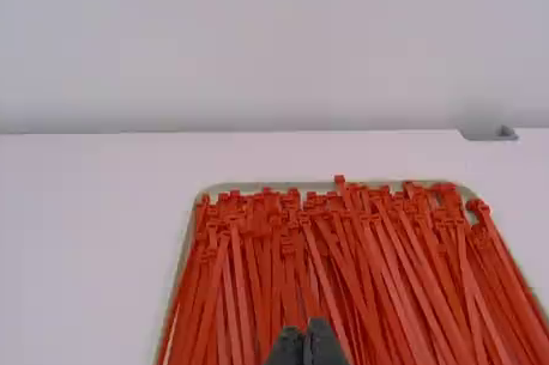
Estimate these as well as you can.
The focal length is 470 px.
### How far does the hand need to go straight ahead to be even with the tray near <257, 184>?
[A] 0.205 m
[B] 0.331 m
B

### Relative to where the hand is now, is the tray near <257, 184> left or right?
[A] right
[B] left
B

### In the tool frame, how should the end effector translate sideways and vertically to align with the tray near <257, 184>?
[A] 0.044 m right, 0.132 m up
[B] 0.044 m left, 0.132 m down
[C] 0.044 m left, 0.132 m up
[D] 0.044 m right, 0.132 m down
B

